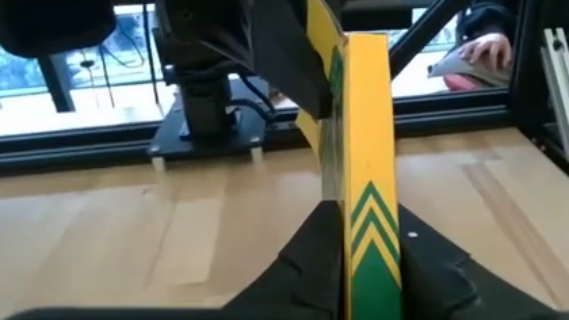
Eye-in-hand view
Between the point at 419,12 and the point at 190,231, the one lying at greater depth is the point at 419,12.
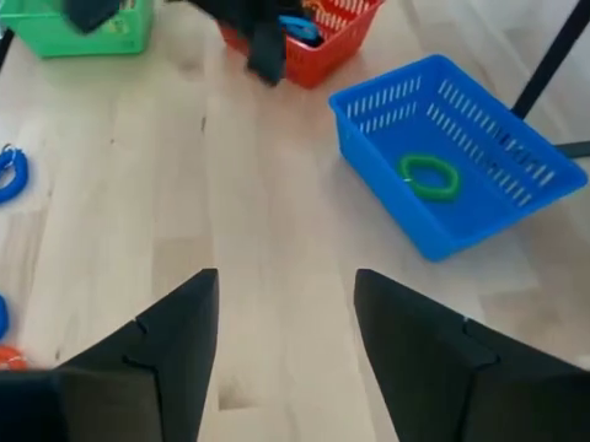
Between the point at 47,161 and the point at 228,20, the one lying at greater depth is the point at 47,161.
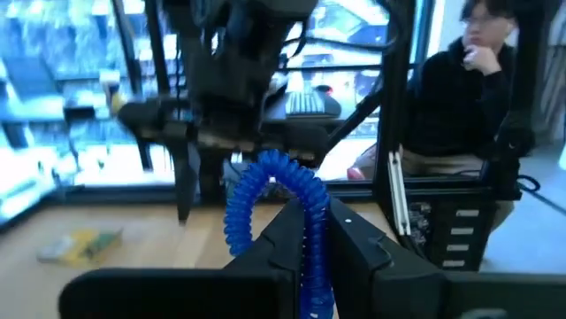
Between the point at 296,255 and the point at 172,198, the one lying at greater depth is the point at 172,198.
